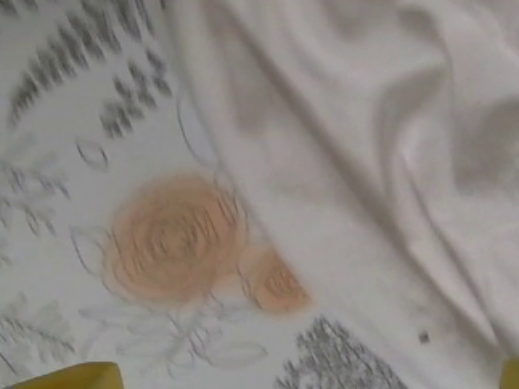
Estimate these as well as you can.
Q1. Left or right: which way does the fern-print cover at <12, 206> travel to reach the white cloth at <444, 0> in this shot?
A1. right

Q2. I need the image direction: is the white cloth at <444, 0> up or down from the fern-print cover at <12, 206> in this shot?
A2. up

